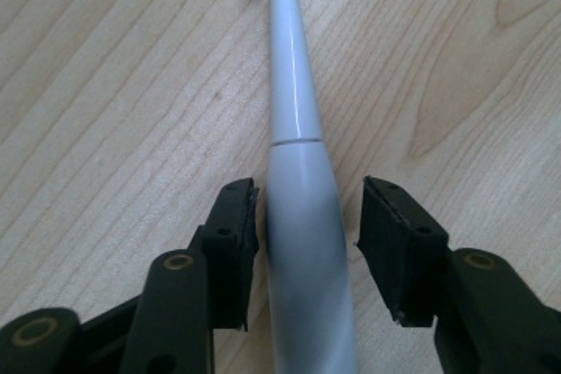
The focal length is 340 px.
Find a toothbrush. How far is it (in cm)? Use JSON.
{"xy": [307, 261], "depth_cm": 8.2}
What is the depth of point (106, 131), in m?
0.109
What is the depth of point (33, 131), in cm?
10.8
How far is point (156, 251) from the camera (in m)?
0.112
